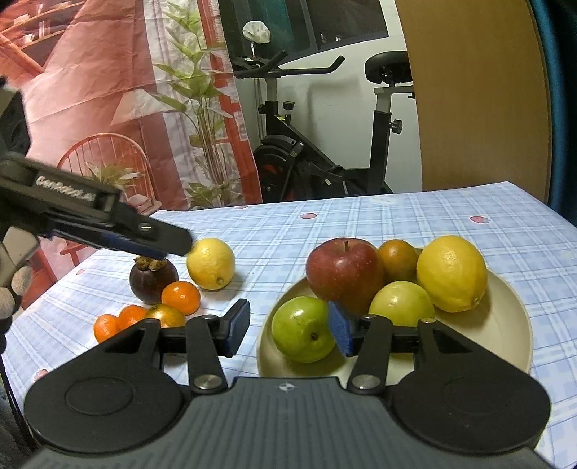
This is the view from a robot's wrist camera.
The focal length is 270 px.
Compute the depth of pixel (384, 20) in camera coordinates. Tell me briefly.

Approximately 863 mm.

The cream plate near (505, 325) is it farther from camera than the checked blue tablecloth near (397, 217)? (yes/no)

No

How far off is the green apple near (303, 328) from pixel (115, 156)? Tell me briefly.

About 1023 mm, straight-line.

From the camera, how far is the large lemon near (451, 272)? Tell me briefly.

166 mm.

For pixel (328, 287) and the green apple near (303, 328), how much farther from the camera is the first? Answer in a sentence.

It's 47 mm farther away.

